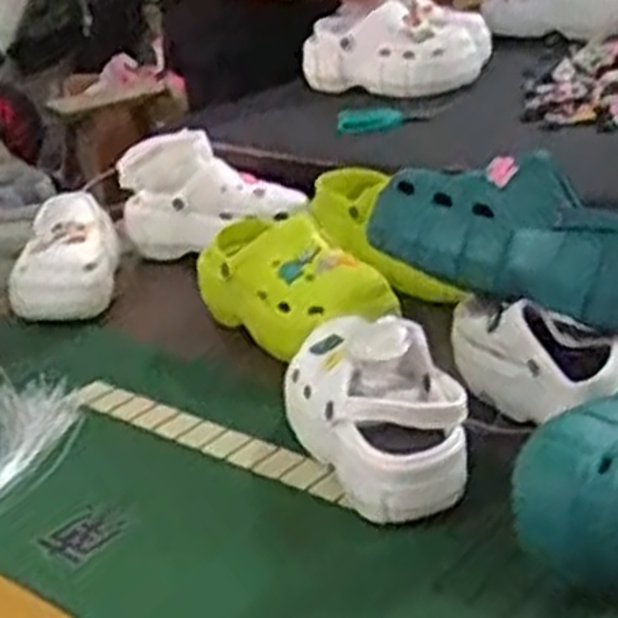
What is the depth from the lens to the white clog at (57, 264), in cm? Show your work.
Edge pixels: (64, 193), (64, 321)
Actual size parallel to the image plane ≈ 15.1 cm
Apparent size = 321 − 193 = 128 px
Focal length ≈ 1060 px
Depth = focal length × actual size / apparent size = 1060 × 15.1 / 128 = 125.0 cm
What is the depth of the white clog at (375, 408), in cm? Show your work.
Edge pixels: (379, 317), (379, 524)
Actual size parallel to the image plane ≈ 16.6 cm
Apparent size = 524 − 317 = 207 px
Depth = focal length × actual size / apparent size = 1060 × 16.6 / 207 = 85.0 cm
